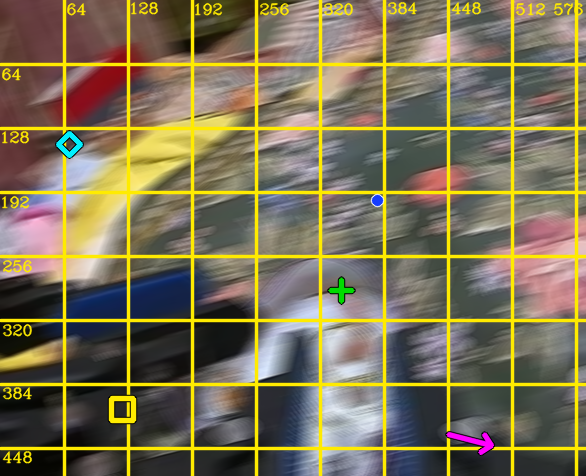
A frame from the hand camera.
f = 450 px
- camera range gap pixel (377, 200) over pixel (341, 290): 0.048 m
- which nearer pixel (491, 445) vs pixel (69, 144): pixel (491, 445)
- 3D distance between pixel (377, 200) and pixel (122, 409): 0.176 m
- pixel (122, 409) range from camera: 0.093 m
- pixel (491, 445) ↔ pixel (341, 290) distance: 0.120 m
